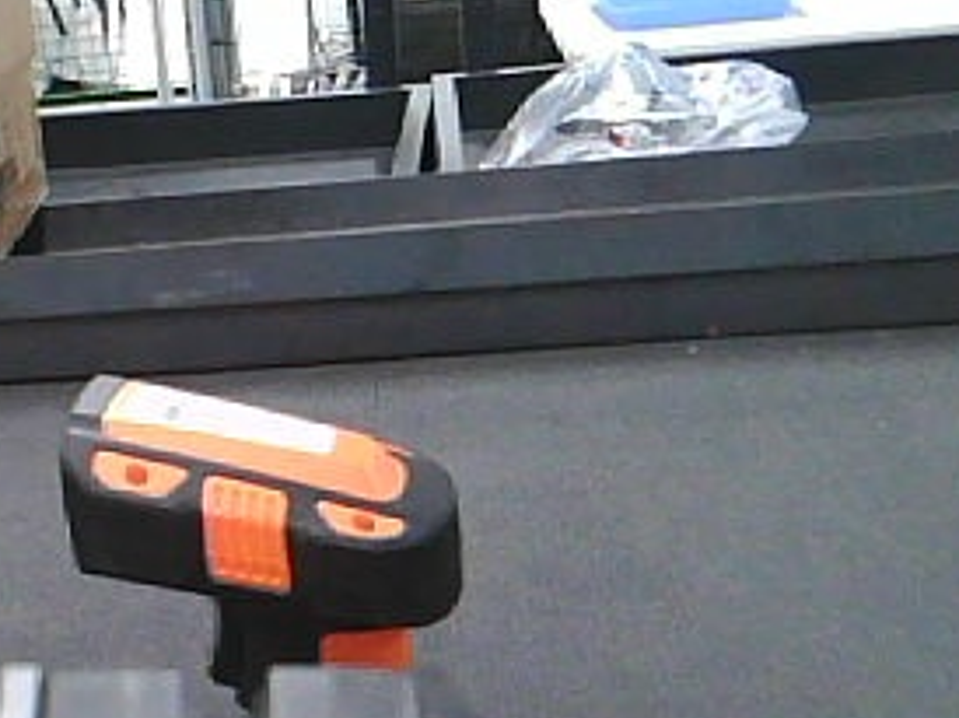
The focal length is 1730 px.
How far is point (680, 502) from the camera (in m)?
0.78
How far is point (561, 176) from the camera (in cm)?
119.8
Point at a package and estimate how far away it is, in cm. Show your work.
Location: (624, 103)
Edges: (518, 110), (794, 86)
Apparent size = √((794 - 518)² + (110 - 86)²) = 277 px
True size ≈ 26.6 cm
Depth = focal length · true size / apparent size = 1730 · 26.6 / 277 = 166.1 cm
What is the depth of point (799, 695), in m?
0.62
